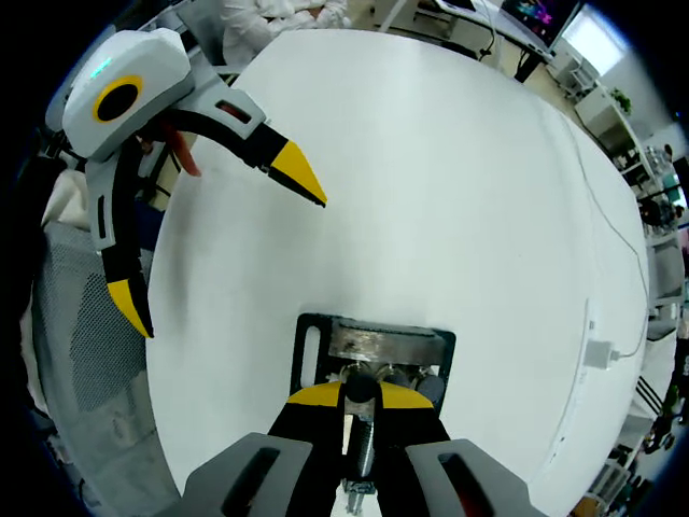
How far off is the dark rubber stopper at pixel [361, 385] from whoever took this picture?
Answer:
115 mm, roughly.
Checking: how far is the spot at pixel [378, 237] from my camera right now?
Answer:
The depth is 195 mm.
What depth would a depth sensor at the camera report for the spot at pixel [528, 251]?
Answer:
That's 204 mm.
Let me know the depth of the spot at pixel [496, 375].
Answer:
It's about 186 mm away.
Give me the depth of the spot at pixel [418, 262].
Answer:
194 mm.
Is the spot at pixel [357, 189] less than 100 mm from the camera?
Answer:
No
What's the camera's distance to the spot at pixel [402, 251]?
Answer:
194 mm or so.
